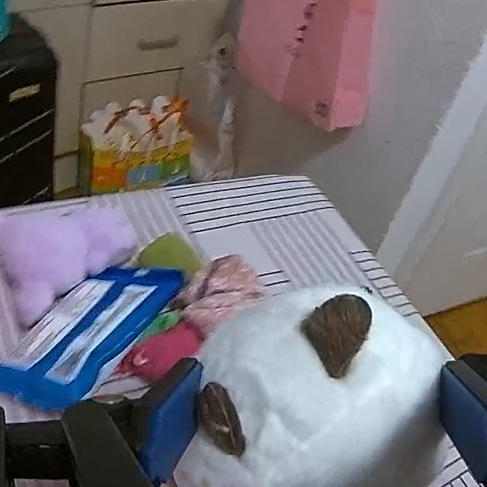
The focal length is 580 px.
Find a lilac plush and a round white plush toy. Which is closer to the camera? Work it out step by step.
Lilac plush: at (47, 250), depth ≈ 36.3 cm
Round white plush toy: at (320, 432), depth ≈ 12.6 cm
Compare the depths: 12.6 < 36.3
Closer: round white plush toy
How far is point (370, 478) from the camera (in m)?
0.129
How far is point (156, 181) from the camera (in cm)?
131.9
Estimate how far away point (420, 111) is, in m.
0.932
